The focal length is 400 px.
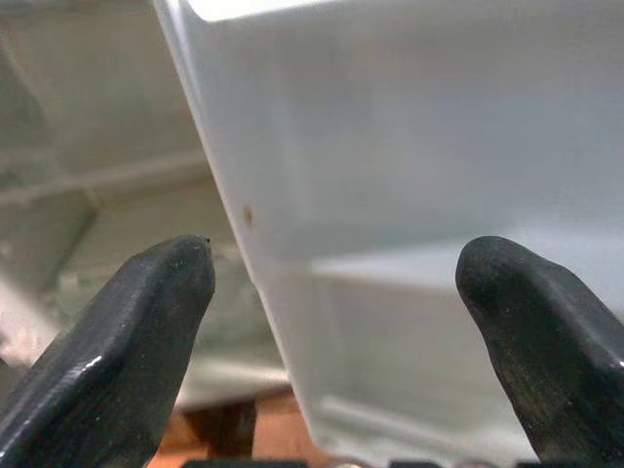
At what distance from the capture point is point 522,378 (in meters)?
0.08

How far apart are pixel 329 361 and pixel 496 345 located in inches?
15.51

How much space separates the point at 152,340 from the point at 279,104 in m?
0.27

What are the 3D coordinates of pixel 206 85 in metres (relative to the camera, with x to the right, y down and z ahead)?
(-0.072, -0.098, 0.263)

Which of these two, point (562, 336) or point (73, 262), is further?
point (73, 262)

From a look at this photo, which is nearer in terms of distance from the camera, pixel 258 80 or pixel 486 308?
pixel 486 308

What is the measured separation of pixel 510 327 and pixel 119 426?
75 millimetres

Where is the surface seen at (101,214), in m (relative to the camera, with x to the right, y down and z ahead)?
(-0.421, -0.036, 0.784)

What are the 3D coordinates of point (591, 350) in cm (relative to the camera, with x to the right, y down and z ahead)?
(4.2, 1.8, 6.0)

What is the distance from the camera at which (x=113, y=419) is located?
0.06m

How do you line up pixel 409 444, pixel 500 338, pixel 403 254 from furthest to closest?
pixel 409 444
pixel 403 254
pixel 500 338

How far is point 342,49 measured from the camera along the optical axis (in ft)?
0.88

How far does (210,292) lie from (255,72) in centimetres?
21.4

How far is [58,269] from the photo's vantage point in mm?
666

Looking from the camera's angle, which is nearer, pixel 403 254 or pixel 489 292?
pixel 489 292

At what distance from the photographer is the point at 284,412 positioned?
71.1 centimetres

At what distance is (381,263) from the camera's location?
1.105 feet

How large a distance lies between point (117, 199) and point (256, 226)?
60.0 centimetres

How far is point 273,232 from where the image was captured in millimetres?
358

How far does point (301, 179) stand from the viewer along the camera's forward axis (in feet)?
1.23

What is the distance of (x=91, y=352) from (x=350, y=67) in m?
0.27

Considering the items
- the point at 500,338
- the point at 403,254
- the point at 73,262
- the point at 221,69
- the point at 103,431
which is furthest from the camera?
the point at 73,262

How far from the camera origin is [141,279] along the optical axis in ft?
0.23
